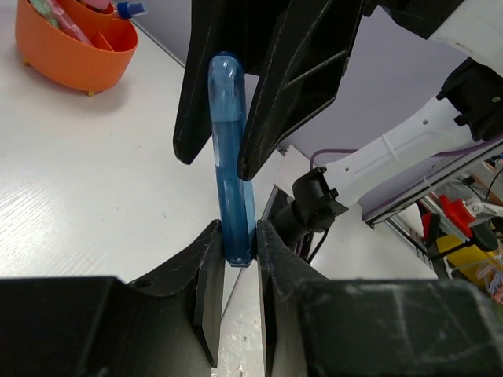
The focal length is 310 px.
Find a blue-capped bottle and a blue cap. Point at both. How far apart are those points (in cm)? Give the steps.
Blue-capped bottle: pixel (225, 74), depth: about 10.7 cm
Blue cap: pixel (128, 11), depth: about 45.9 cm
Offset across the image: about 29.4 cm
Depth offset = 45.9 - 10.7 = 35.2 cm
Straight-line distance = sqrt(offset across the image^2 + depth offset^2) = sqrt(29.4^2 + 35.2^2) = 45.9 cm
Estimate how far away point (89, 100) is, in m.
0.469
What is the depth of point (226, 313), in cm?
9.9
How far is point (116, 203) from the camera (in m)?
0.402
